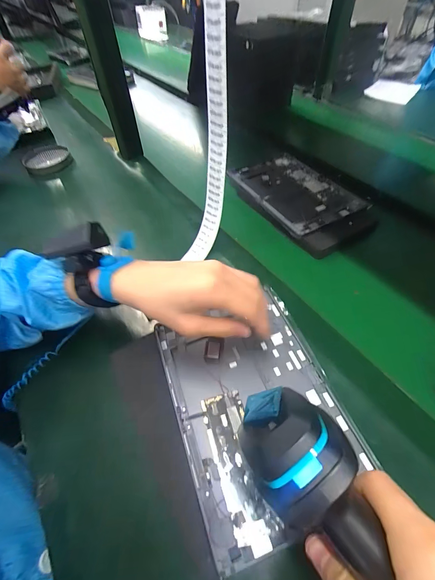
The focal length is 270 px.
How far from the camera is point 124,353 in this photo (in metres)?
0.356

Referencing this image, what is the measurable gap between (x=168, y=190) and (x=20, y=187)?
0.390 meters

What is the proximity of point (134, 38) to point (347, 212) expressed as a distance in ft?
6.328

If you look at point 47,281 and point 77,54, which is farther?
point 77,54

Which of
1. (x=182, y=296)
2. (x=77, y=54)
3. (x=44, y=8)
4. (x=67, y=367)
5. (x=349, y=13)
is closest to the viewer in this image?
(x=182, y=296)

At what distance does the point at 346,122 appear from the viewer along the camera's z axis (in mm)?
827

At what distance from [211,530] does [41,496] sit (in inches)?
7.13

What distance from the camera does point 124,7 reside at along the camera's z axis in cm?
188.5

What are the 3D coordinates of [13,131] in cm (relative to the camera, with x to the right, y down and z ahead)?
(-49.4, -38.5, 66.4)

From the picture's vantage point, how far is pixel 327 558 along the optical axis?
163mm

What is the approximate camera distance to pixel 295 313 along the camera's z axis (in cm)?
40.3

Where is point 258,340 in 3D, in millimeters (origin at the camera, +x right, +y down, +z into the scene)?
(52, 64, 352)

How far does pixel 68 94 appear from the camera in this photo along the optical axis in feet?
3.358

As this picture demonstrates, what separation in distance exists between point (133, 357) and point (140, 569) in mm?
203

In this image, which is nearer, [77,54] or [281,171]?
[281,171]

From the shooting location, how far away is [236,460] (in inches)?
10.67

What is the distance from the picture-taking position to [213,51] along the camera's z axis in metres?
0.304

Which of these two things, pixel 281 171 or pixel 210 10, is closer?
pixel 210 10

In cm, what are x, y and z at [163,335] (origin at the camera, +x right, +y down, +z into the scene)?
(-7.2, 6.0, 36.3)

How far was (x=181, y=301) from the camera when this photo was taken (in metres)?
0.253

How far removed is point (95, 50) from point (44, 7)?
2.066 m

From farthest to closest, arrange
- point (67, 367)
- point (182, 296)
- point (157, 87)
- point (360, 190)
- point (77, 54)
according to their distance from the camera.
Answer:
point (77, 54), point (157, 87), point (360, 190), point (67, 367), point (182, 296)
